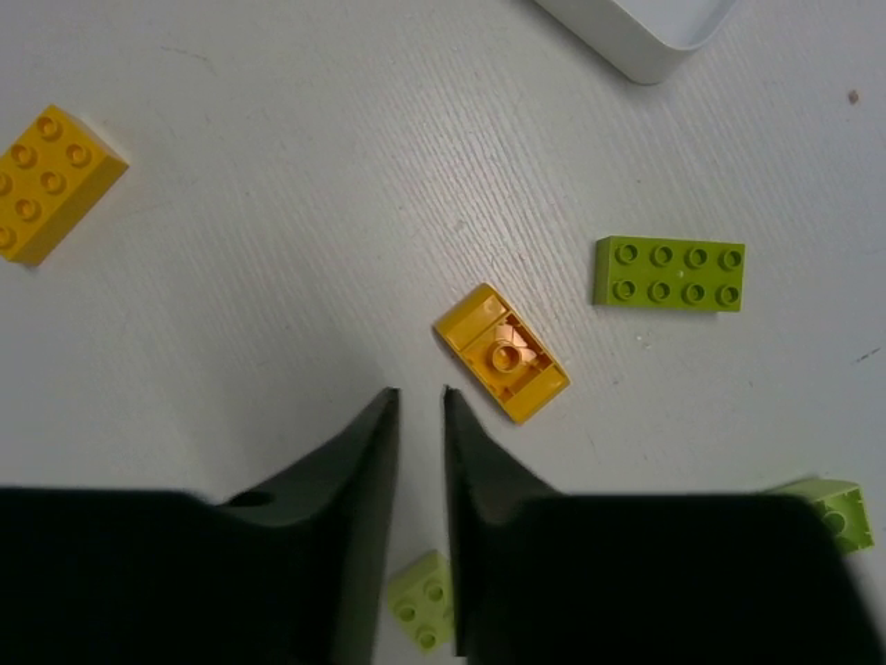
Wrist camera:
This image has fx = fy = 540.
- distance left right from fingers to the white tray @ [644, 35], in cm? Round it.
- It comes to 9 cm to the right.
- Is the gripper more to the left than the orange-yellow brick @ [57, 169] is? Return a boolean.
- false
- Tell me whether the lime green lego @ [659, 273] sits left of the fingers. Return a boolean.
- false
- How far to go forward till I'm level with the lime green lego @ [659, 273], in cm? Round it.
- 10 cm or so.
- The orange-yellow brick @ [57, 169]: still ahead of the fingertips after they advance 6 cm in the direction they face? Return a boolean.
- true
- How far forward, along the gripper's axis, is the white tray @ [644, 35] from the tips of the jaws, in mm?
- 160 mm ahead.
